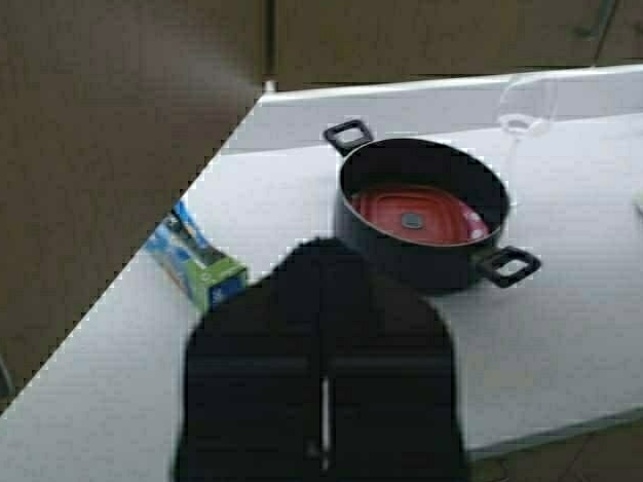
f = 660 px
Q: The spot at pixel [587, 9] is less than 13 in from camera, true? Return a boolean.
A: false
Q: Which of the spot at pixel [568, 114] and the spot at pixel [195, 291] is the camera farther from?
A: The spot at pixel [568, 114] is the farther one.
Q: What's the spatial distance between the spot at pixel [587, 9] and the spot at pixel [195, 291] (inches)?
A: About 20.7 in.
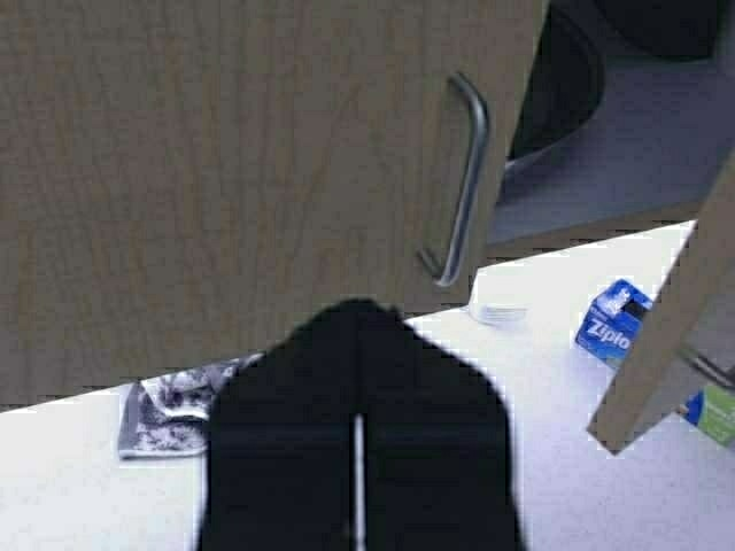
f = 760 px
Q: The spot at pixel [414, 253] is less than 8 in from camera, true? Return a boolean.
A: false
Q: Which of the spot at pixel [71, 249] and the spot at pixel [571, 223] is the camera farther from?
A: The spot at pixel [571, 223] is the farther one.
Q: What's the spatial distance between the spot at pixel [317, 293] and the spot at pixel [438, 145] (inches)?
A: About 3.7 in.
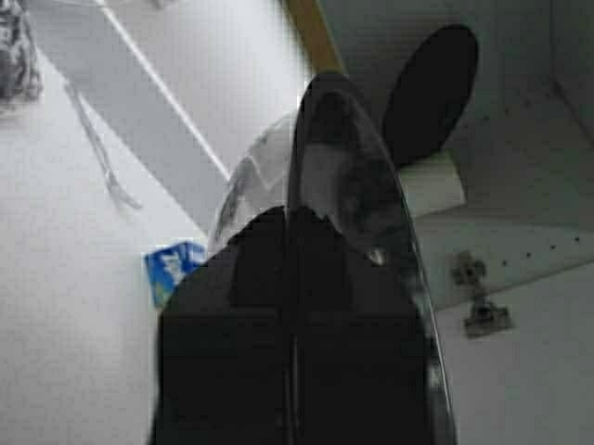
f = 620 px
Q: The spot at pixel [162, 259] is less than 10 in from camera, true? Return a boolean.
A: false
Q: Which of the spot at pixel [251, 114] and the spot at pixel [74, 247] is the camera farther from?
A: The spot at pixel [251, 114] is the farther one.
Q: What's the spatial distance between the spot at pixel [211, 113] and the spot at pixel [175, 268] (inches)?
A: About 9.5 in.
